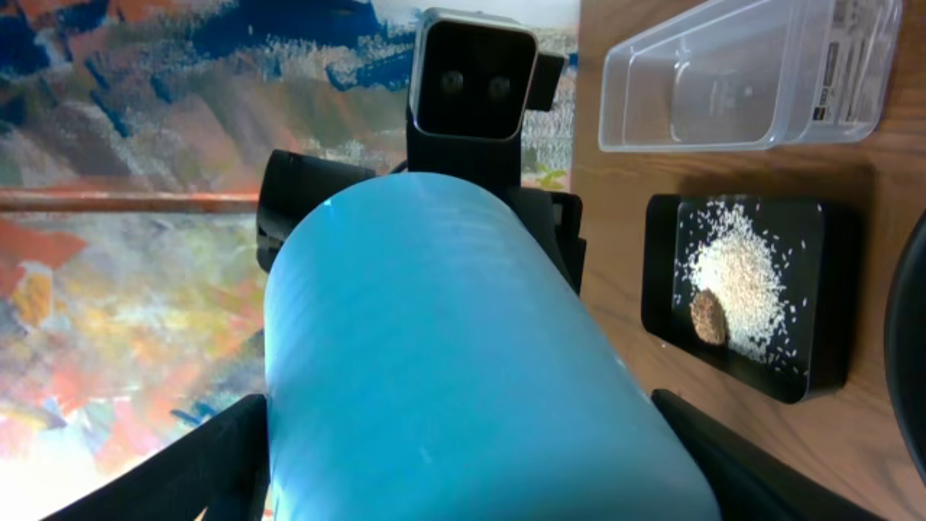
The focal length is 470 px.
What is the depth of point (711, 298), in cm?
54.1
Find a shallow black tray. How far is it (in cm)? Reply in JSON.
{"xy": [821, 258], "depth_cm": 37.5}
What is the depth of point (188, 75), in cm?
88.3
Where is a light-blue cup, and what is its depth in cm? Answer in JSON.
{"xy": [460, 407], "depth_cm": 6.1}
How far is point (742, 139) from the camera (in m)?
0.507
